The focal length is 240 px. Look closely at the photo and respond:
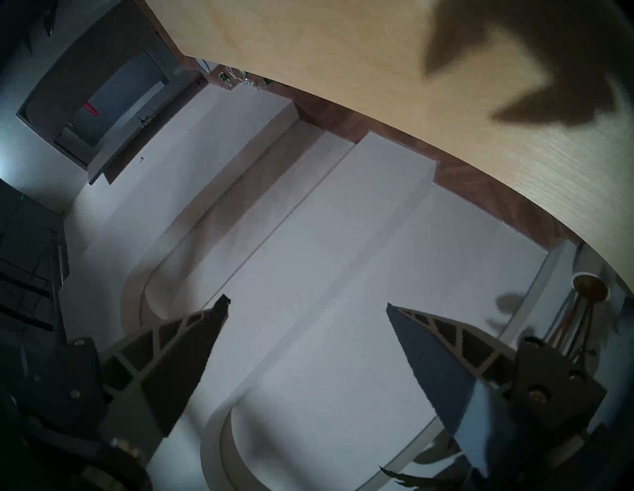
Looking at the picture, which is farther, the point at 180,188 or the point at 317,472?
the point at 180,188

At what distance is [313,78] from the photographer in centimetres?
32.3

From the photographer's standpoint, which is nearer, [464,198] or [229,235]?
[464,198]

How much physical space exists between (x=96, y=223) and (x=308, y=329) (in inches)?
117.38

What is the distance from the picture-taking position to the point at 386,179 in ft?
4.469

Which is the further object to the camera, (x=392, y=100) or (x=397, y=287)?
(x=397, y=287)

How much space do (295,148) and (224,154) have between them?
22.91 inches

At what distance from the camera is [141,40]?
2510 mm

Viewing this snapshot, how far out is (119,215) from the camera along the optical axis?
6.859 ft

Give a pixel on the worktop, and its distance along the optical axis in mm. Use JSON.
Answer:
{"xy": [343, 51], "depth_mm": 246}

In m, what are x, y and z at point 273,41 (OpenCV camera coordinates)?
(-0.055, -0.292, 0.309)

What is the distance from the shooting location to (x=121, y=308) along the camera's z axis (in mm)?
1645

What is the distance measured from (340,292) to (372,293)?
7.11 inches

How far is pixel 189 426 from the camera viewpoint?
1.152 meters

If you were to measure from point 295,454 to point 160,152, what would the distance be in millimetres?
3177

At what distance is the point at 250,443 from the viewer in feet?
3.946

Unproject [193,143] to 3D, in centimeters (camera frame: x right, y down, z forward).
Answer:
(-108.7, -92.3, 211.1)

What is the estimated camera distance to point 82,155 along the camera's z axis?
3.792 metres
